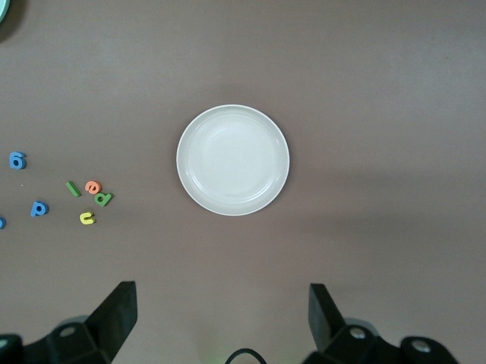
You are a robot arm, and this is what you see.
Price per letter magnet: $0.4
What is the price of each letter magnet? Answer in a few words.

$0.4 each

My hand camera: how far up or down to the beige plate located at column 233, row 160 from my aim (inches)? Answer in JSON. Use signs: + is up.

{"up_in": 2.3}

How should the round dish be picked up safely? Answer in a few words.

Grip its rim gently, keep level

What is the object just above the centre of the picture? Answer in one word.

Plate

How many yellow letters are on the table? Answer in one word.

One

